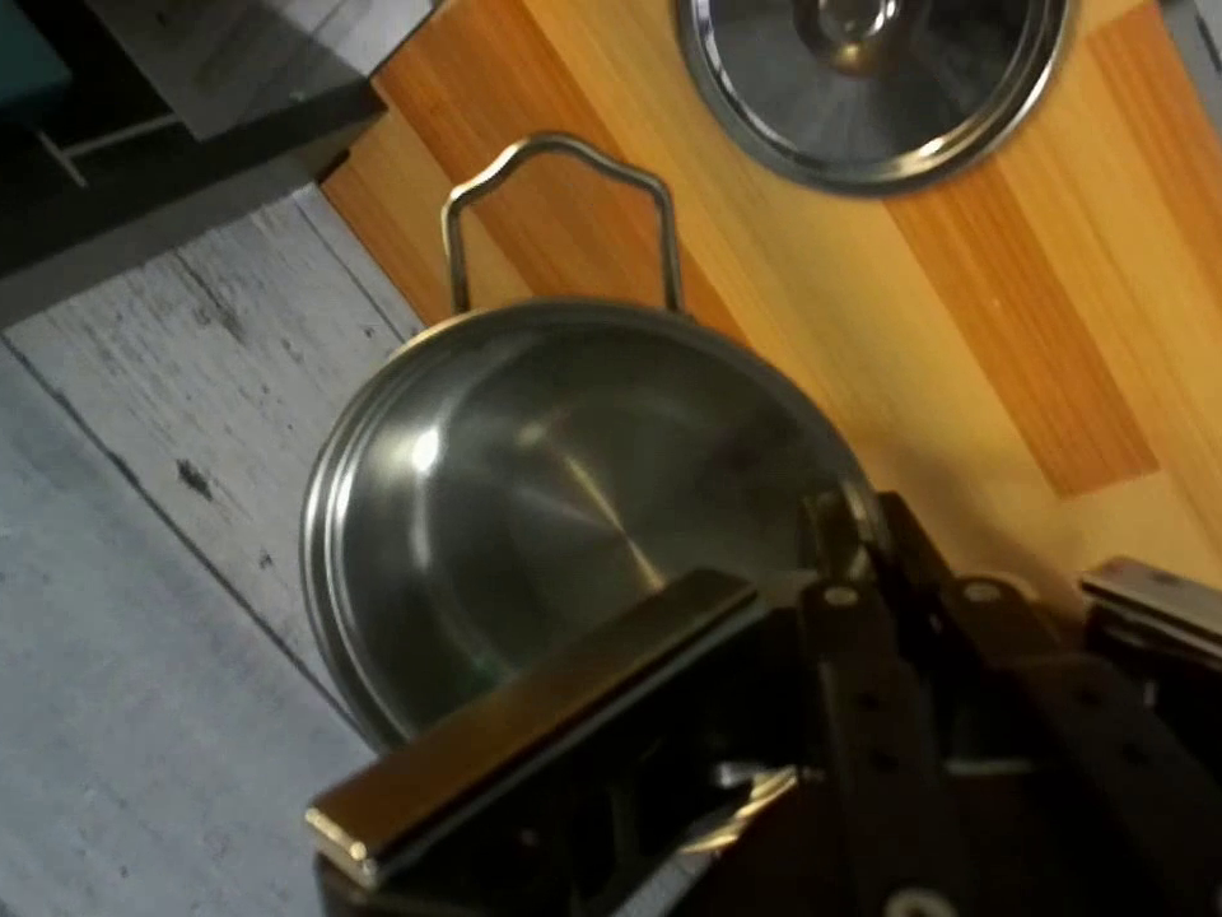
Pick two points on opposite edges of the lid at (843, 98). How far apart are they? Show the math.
True size ≈ 8.7 cm
Opposite edges: (703, 98), (1038, 98)
Apparent size = 1038 − 703 = 335 px
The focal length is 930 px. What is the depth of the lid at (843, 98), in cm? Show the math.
Depth = focal length × true size / apparent size = 930 × 8.7 / 335 = 24.2 cm
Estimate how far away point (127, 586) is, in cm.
23.8
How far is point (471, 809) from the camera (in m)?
0.086
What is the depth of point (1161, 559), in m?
0.278
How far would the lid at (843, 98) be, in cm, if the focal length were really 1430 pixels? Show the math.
Depth = focal length × true size / apparent size = 1430 × 8.7 / 335 = 37.1 cm
